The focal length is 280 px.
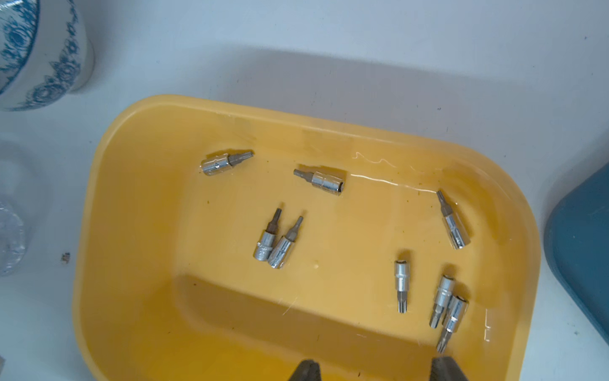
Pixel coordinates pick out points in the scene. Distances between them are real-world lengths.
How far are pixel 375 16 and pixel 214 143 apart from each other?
0.148 m

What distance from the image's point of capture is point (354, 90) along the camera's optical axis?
0.208 m

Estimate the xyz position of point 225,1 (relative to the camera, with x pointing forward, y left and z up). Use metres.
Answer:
(0.241, 0.059, 0.138)

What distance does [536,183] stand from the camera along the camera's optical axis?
6.62 inches

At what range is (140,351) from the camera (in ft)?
0.684

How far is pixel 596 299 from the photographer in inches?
5.96

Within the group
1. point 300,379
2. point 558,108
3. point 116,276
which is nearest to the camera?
point 300,379

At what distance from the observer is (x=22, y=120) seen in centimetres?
28.3

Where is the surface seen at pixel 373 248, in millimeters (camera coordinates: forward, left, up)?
(195, -51, -39)

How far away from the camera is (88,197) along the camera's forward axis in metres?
0.192

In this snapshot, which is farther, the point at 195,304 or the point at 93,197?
the point at 195,304

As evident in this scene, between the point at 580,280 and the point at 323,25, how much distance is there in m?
0.242

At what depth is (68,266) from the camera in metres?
0.263

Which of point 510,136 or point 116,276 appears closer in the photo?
point 510,136

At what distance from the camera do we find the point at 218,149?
23.3 cm

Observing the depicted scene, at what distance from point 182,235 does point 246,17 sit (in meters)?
0.167

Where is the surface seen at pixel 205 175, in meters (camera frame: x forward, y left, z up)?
(0.236, 0.074, 0.010)

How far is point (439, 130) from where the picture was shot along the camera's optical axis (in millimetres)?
188

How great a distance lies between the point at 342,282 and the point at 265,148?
4.27 inches

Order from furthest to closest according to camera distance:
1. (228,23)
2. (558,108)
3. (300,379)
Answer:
(228,23)
(558,108)
(300,379)

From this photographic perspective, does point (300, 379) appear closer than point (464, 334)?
Yes

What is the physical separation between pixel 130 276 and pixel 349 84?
20.3 centimetres

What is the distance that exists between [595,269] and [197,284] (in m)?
0.281
